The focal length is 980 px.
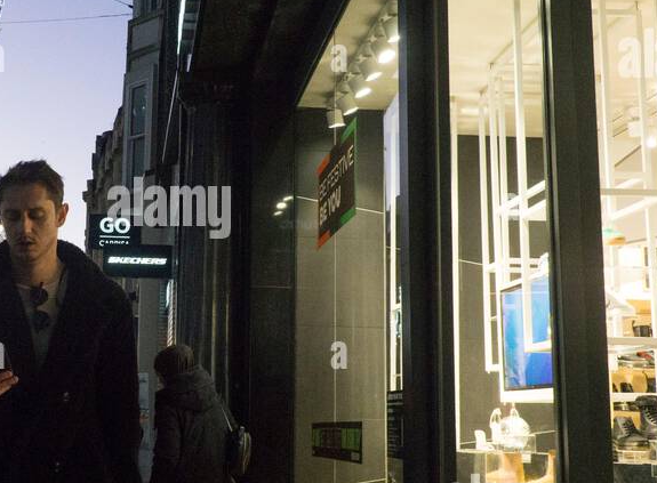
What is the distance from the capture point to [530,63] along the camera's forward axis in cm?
637

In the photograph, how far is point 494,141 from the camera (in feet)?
23.2

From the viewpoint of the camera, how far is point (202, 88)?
8915mm

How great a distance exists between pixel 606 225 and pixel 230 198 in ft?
11.9

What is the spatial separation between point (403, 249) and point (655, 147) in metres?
3.01

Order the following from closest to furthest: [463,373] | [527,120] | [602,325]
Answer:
1. [602,325]
2. [463,373]
3. [527,120]

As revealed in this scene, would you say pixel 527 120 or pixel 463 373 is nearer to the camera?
pixel 463 373

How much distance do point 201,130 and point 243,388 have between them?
2874mm

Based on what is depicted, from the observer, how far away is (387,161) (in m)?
6.37

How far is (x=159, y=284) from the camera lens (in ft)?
73.0

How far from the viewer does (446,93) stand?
414 cm

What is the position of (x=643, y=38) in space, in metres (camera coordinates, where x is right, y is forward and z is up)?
(2.12, 7.20, 1.39)

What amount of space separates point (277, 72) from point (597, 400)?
5.14m

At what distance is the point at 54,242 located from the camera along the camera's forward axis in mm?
2989

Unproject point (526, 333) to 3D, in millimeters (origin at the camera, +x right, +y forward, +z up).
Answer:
(1048, 5539, -505)

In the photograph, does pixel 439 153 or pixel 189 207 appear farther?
pixel 189 207

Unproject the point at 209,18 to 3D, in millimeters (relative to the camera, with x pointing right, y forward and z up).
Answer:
(-936, 7671, 1747)

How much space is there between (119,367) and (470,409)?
2.38m

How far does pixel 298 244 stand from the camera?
793 centimetres

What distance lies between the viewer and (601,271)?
154 inches

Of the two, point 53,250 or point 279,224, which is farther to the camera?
point 279,224

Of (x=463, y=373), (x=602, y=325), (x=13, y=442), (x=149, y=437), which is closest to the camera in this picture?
(x=13, y=442)

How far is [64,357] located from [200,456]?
137 inches
